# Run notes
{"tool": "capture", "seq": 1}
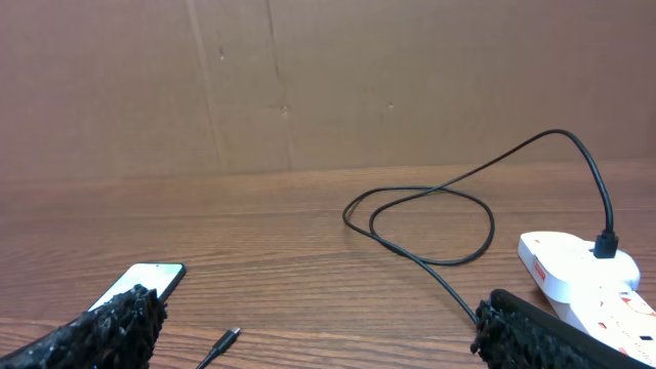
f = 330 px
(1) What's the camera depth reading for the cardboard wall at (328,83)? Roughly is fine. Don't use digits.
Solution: fifty-eight centimetres
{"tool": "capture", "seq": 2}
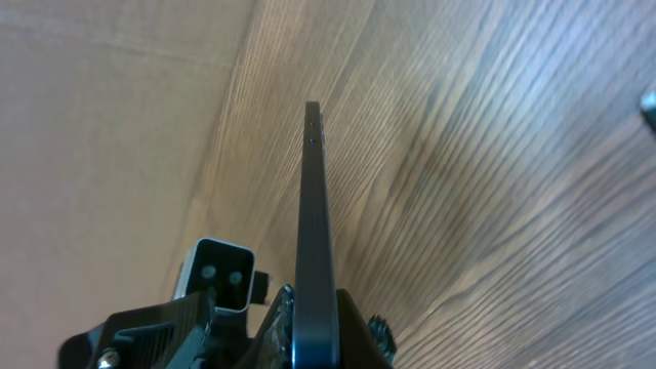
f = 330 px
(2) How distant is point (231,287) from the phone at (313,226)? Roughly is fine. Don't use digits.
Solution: fifteen centimetres
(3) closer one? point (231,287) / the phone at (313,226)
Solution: the phone at (313,226)
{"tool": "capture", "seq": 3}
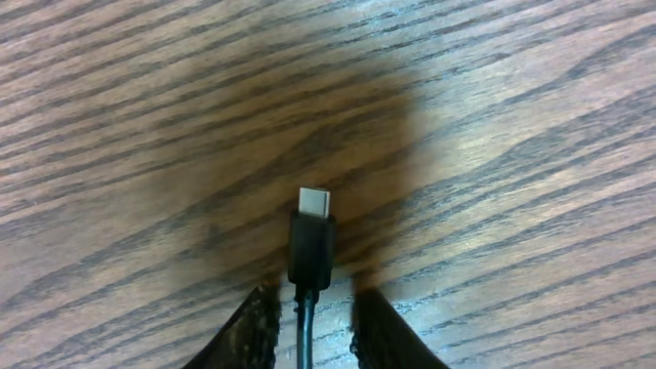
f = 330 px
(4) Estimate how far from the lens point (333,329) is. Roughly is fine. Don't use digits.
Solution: ten centimetres
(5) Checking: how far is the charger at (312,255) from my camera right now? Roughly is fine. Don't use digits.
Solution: nine centimetres
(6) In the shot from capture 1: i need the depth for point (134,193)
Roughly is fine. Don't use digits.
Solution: sixty-four centimetres
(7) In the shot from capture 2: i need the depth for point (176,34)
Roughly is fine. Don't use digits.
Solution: thirty-seven centimetres
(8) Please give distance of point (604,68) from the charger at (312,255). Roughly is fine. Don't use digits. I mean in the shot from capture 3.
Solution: nine centimetres
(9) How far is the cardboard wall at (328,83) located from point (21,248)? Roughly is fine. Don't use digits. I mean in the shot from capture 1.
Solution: fifty-four centimetres
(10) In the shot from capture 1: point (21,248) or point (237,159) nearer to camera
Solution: point (21,248)
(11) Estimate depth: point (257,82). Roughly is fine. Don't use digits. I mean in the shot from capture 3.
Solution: eight centimetres
